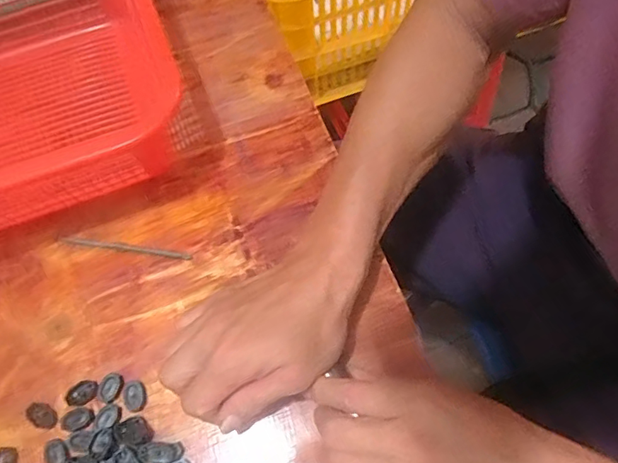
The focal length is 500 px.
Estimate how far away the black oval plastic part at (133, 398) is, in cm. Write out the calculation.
Edge pixels: (134, 380), (134, 412)
True size ≈ 2.3 cm
Size in the image = 412 − 380 = 32 px
Distance = focal length × true size / size in the image = 500 × 2.3 / 32 = 35.9 cm
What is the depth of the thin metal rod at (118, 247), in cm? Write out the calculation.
Edge pixels: (60, 239), (192, 256)
True size ≈ 10.8 cm
Size in the image = √((192 − 60)² + (256 − 239)²) = 133 px
Distance = focal length × true size / size in the image = 500 × 10.8 / 133 = 40.6 cm
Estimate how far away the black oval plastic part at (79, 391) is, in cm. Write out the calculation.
Edge pixels: (66, 403), (97, 383)
True size ≈ 2.7 cm
Size in the image = √((97 − 66)² + (403 − 383)²) = 37 px
Distance = focal length × true size / size in the image = 500 × 2.7 / 37 = 36.5 cm
